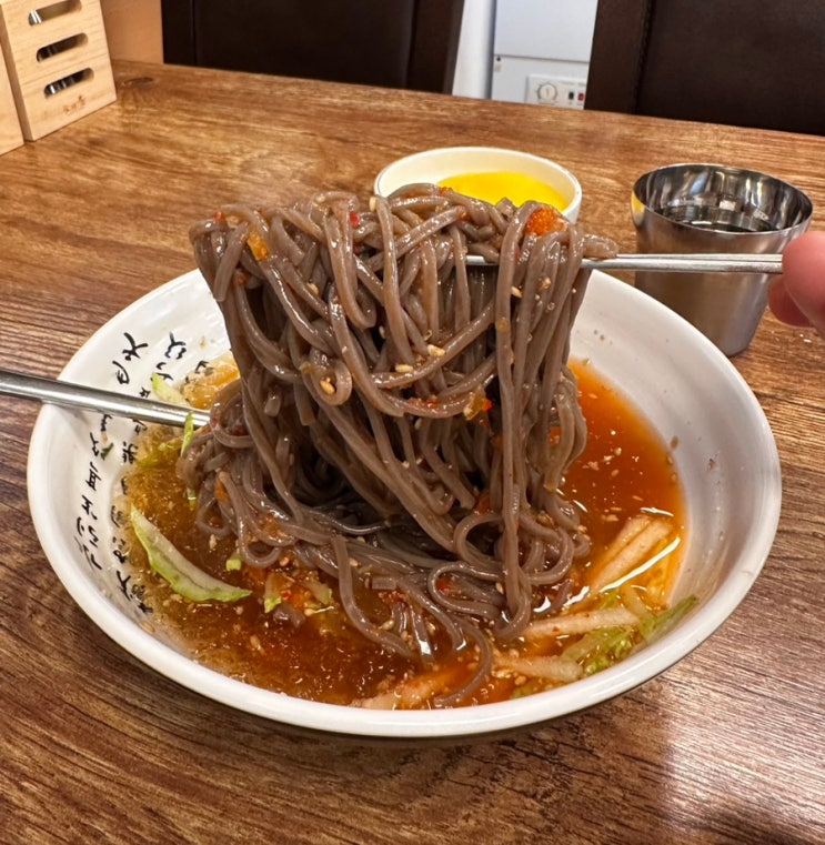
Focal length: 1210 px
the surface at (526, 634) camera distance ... 0.37 meters
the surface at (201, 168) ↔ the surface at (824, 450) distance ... 0.35 meters
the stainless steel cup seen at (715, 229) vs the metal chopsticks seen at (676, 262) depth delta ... 0.16 meters
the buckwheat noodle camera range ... 0.35 meters
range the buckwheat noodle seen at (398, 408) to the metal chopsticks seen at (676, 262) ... 0.09 meters
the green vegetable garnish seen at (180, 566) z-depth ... 0.38 meters
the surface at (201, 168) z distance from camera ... 0.62 meters
